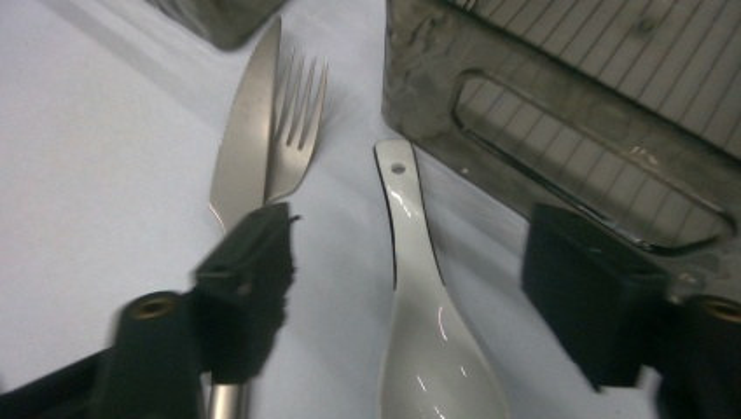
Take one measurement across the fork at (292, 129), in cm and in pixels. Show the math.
Physical size: about 2.0 cm
Endpoints: (273, 126), (317, 133)
Size in the image = sqrt((317 - 273)^2 + (133 - 126)^2) = 45 px
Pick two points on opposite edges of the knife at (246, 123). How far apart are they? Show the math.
Physical size: about 1.8 cm
Endpoints: (228, 121), (270, 127)
Size in the image = sqrt((270 - 228)^2 + (127 - 121)^2) = 42 px
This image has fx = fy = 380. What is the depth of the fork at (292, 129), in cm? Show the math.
Distance from the camera = focal length * physical size / size in the image = 380 * 2.0 / 45 = 16.9 cm
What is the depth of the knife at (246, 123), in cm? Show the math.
Distance from the camera = focal length * physical size / size in the image = 380 * 1.8 / 42 = 16.3 cm
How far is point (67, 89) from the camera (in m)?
0.185
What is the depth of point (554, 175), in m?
0.126
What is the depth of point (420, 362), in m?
0.132
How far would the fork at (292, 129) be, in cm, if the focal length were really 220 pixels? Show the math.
Distance from the camera = focal length * physical size / size in the image = 220 * 2.0 / 45 = 9.8 cm
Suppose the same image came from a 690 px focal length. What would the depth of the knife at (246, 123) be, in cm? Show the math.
Distance from the camera = focal length * physical size / size in the image = 690 * 1.8 / 42 = 29.6 cm
